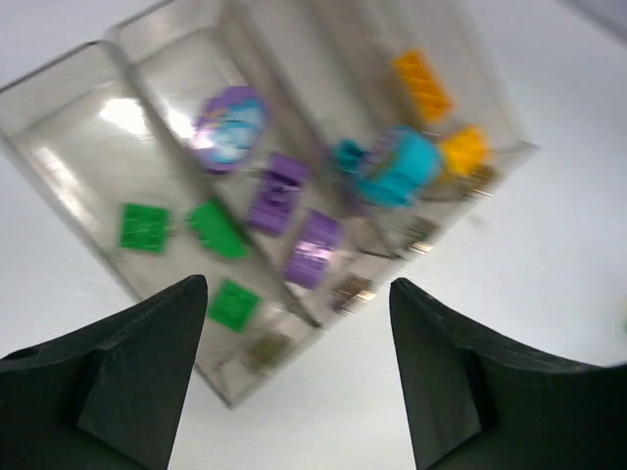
Would the purple brick @ x=320, y=235 remain out of reach after the fingertips travel 2.8 inches straight toward it? (yes/no)
yes
Which lateral side of the green block @ x=233, y=304, as seen in the photo, are the fingertips on?
right
